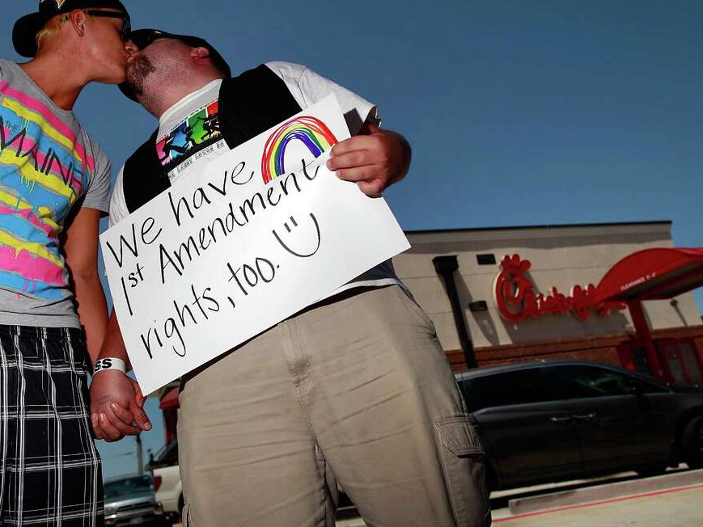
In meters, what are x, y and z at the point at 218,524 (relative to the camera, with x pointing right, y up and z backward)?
(-0.37, -0.72, -1.52)

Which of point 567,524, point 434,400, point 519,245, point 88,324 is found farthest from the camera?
point 519,245

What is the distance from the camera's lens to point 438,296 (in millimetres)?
16274

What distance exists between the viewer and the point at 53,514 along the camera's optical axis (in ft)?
4.97

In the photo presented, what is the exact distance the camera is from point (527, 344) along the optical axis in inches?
658

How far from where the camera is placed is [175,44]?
2271 mm

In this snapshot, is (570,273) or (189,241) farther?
(570,273)

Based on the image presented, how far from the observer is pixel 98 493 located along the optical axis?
166cm

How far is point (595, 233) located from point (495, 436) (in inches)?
537

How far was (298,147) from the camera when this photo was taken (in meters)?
1.69

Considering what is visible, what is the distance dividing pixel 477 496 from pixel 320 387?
1.62 ft

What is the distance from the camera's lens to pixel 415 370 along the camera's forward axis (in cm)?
153

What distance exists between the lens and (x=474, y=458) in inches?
60.7

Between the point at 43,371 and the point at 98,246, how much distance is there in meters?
0.68

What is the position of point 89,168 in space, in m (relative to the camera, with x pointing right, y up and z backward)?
(-1.04, 0.38, -2.10)

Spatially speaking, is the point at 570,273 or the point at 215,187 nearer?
the point at 215,187

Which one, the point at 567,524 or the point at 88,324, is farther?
the point at 567,524

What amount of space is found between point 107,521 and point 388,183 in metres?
12.2

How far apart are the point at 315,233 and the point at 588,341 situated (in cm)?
1748

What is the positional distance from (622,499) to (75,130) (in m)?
6.06

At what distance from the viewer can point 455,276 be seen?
16721 mm

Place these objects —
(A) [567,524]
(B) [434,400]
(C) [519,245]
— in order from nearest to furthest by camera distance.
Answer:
1. (B) [434,400]
2. (A) [567,524]
3. (C) [519,245]

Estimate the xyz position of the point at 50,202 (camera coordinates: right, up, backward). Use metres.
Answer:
(-1.03, 0.21, -1.79)
